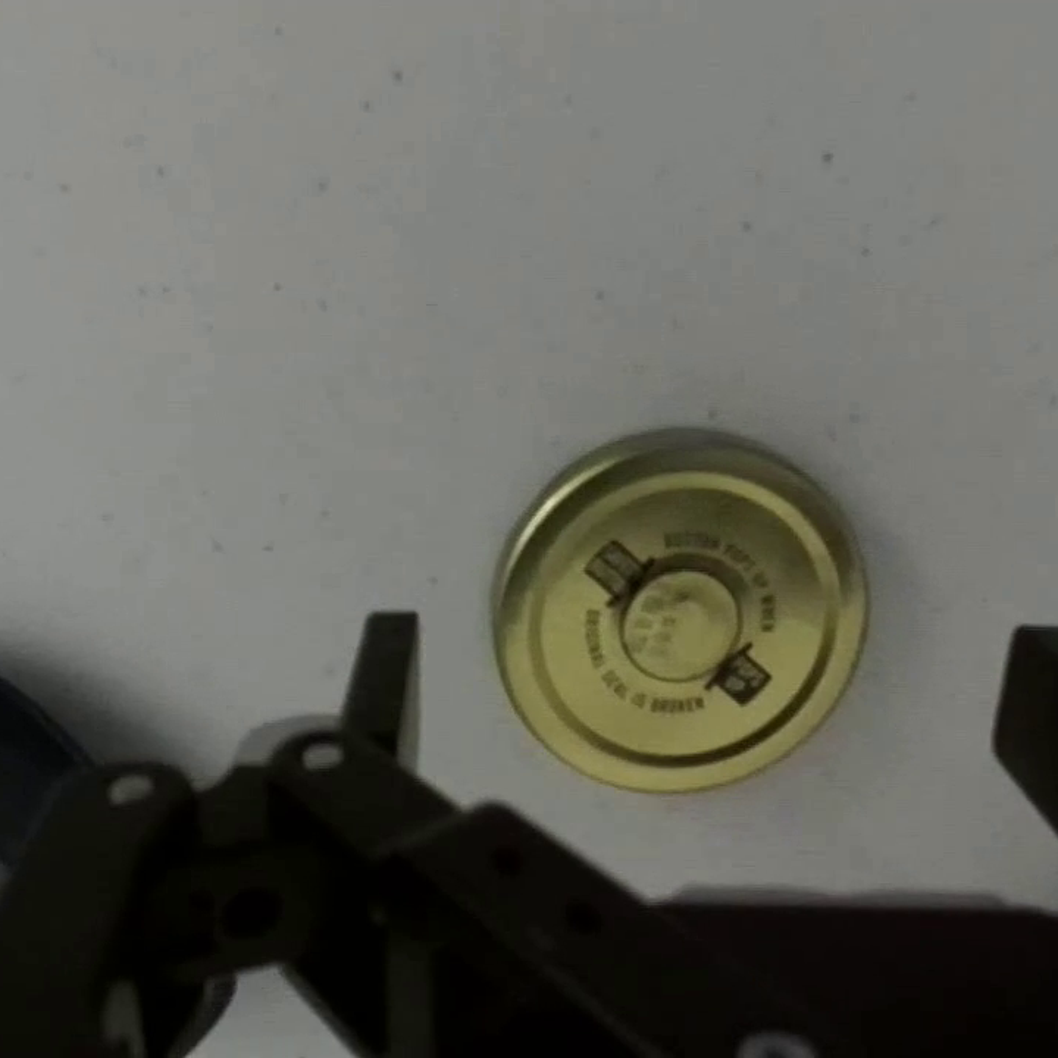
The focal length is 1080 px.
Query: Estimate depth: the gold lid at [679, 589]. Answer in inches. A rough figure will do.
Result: 7 inches
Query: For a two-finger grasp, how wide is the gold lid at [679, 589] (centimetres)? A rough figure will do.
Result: 6 centimetres
